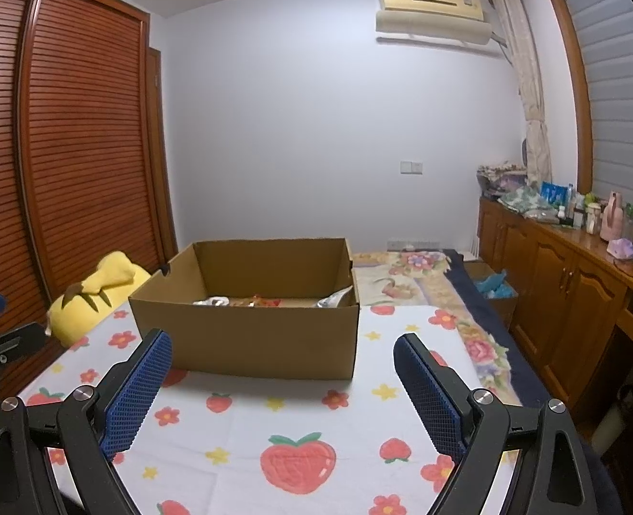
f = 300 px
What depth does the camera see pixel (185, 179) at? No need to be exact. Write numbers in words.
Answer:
Seven feet.
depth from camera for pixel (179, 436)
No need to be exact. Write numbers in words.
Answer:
One foot.
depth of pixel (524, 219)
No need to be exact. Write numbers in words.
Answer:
Five feet.
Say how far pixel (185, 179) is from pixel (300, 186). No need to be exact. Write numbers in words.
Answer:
Three feet.
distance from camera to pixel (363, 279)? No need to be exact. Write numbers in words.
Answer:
Four feet.
